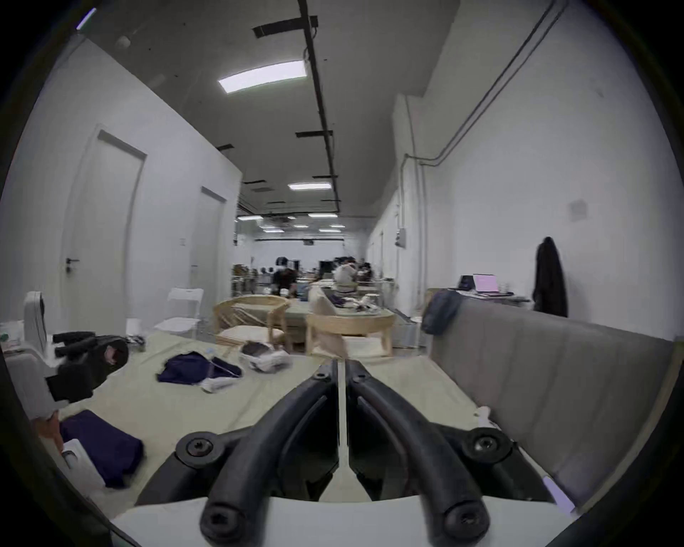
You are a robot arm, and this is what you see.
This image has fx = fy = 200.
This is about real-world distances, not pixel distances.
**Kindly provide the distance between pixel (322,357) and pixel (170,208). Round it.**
~105 in.

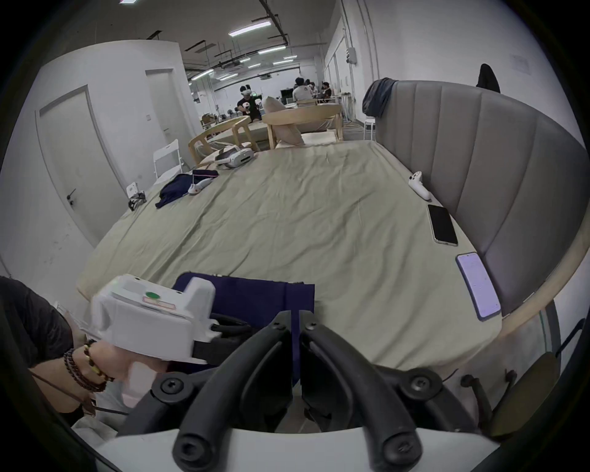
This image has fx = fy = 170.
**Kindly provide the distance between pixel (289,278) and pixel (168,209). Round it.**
~30 in.

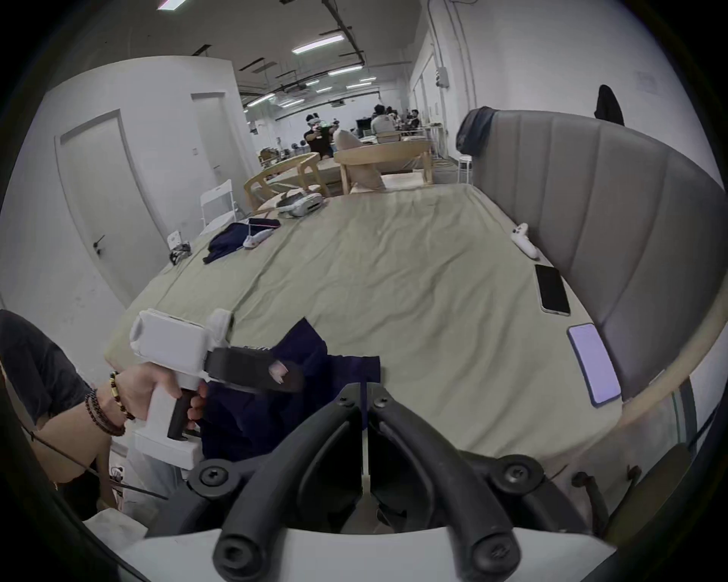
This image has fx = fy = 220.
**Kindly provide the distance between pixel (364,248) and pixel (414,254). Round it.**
~6 in.

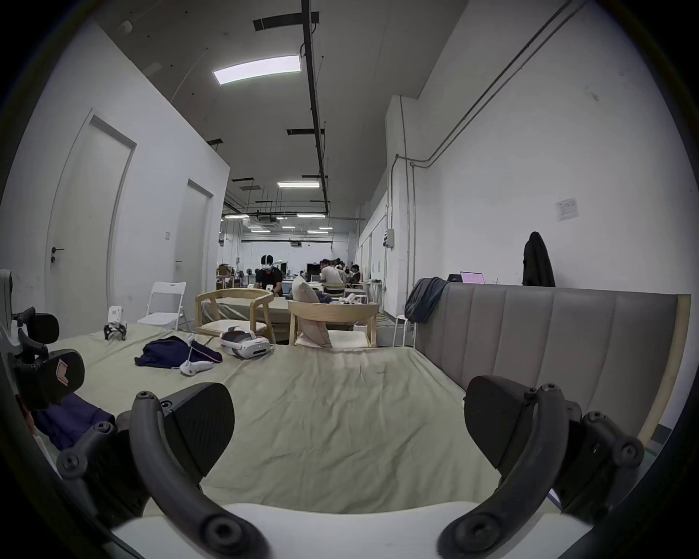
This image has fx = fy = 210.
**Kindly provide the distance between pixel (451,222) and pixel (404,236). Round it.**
~39 in.

